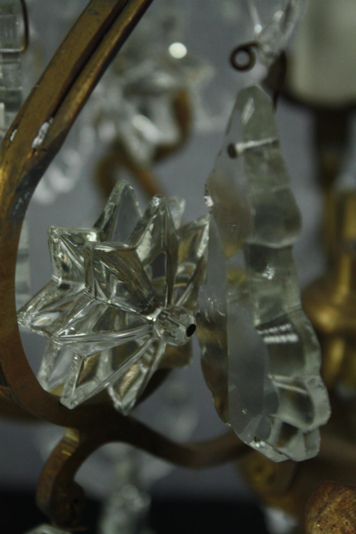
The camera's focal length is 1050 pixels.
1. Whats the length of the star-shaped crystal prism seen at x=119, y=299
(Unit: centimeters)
4.7 cm
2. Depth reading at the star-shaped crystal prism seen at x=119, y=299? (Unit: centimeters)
21.1 cm
